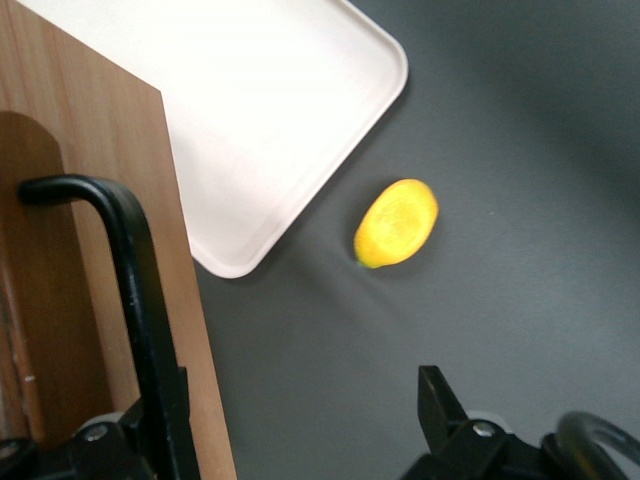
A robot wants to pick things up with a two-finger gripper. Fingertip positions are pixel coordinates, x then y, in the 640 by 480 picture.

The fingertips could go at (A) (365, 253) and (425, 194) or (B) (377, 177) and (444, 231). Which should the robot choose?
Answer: B

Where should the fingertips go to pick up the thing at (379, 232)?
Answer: [[362, 198], [427, 251]]

